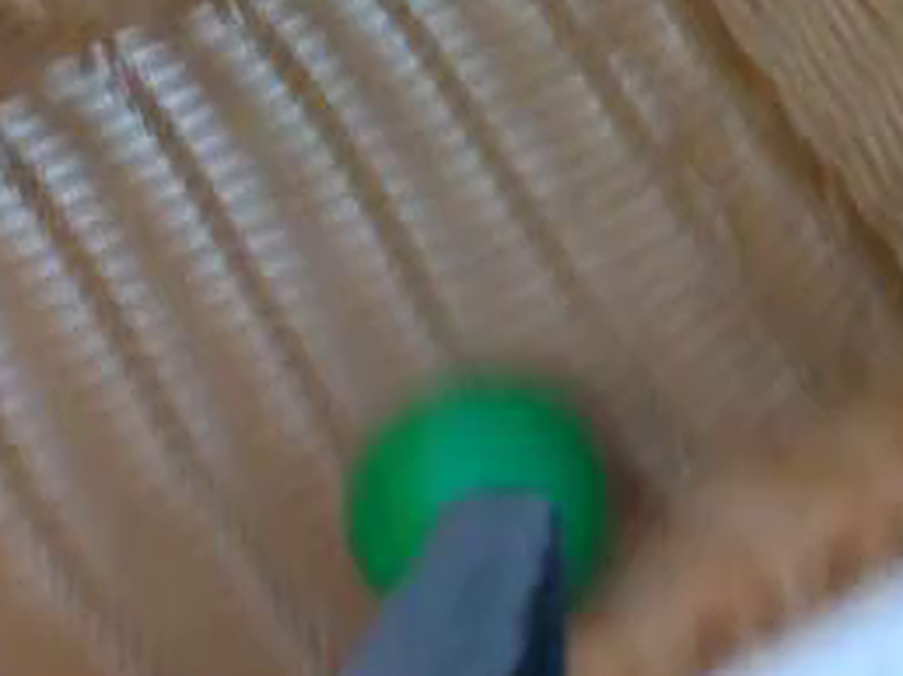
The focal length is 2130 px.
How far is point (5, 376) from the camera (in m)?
0.514
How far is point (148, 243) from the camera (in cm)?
53.1
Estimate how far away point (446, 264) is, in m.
0.533
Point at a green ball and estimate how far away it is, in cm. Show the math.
Location: (477, 436)
Edges: (351, 481), (607, 490)
Apparent size = √((607 - 351)² + (490 - 481)²) = 256 px
True size ≈ 5.8 cm
Depth = focal length × true size / apparent size = 2130 × 5.8 / 256 = 48.3 cm
